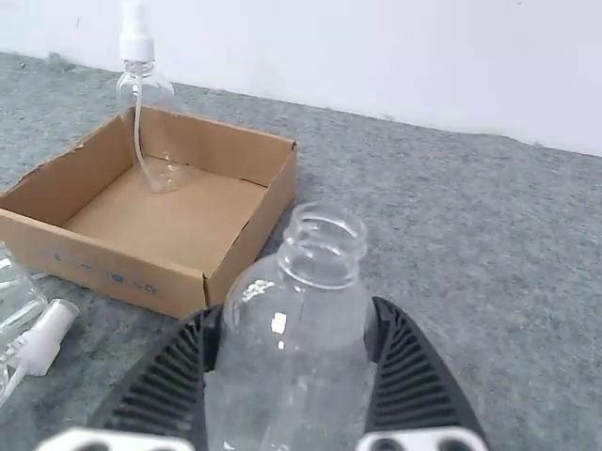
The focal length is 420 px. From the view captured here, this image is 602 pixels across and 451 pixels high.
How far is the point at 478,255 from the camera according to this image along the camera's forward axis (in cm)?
36.5

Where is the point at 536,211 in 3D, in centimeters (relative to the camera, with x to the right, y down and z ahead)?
(22.1, -1.4, 41.5)

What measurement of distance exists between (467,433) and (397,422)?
1.4 cm

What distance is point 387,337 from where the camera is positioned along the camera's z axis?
0.367ft

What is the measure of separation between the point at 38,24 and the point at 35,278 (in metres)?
0.415

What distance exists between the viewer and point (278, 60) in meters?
0.508

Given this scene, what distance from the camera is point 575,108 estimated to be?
18.62 inches

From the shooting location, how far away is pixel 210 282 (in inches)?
9.87

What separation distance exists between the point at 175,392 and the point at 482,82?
0.486 m

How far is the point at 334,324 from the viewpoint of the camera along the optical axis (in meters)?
0.114

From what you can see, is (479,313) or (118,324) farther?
(479,313)

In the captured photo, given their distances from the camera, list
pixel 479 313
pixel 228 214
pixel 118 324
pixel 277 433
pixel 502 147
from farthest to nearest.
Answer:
pixel 502 147 > pixel 228 214 > pixel 479 313 > pixel 118 324 > pixel 277 433

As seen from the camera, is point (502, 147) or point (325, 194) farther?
point (502, 147)

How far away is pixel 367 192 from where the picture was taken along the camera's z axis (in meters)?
0.414

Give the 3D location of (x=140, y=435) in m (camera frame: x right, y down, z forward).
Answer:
(-0.030, 0.038, 0.076)

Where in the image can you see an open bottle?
(320, 243)

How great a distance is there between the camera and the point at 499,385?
27.5 centimetres

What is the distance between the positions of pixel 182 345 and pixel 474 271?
29.8 cm
